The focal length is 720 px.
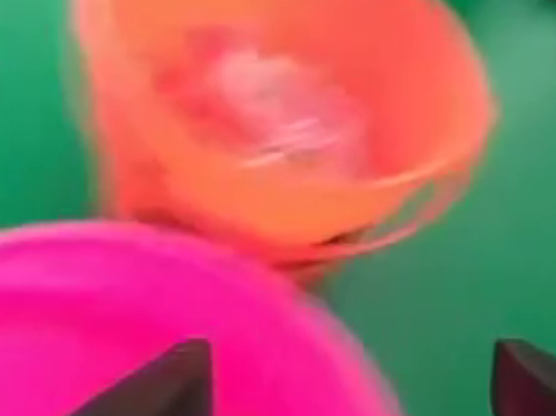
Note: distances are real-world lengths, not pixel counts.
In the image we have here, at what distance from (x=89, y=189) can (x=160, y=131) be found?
133 mm

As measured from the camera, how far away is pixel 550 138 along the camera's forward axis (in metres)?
0.478

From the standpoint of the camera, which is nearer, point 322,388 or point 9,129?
point 322,388

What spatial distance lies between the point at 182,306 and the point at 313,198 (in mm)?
53

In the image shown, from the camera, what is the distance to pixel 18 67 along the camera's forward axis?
0.377 meters

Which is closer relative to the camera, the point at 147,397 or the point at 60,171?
the point at 147,397

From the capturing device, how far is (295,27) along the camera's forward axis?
0.330 meters

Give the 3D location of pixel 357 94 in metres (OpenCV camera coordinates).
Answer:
(0.037, -0.052, 0.334)

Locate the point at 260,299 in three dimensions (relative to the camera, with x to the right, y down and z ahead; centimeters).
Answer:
(-0.5, 2.5, 19.1)

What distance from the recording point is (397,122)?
319mm

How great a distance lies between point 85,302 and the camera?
0.649ft

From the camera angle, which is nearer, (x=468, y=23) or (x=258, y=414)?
(x=258, y=414)

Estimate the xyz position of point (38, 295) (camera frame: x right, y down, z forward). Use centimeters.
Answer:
(-6.3, 2.3, 19.1)

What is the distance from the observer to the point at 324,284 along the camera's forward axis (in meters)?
0.349

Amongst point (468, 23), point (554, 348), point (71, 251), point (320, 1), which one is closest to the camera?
point (71, 251)

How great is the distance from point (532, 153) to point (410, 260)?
14.3 cm

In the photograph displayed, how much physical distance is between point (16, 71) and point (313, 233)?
215 mm

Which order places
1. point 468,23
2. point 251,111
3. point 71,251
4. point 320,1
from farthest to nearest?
point 468,23
point 320,1
point 251,111
point 71,251

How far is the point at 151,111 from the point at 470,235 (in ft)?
0.772

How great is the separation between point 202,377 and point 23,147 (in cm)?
28.1

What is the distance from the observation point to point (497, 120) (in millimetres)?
472

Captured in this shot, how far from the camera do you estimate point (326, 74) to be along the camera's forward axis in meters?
0.336

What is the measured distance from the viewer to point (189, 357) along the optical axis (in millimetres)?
97
